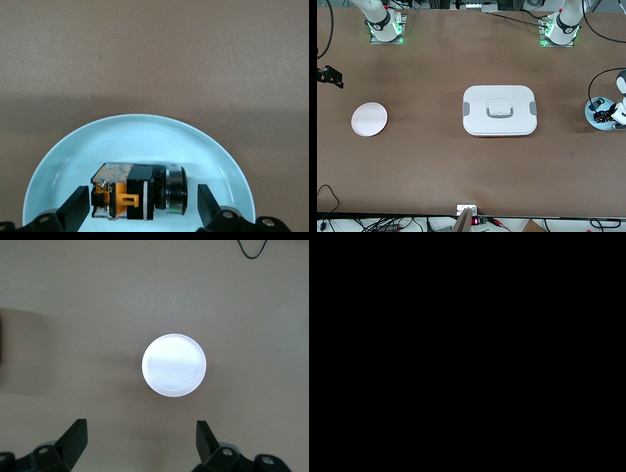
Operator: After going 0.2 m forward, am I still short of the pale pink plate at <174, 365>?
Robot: Yes.
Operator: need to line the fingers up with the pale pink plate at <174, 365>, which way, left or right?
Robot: Right, no doubt.
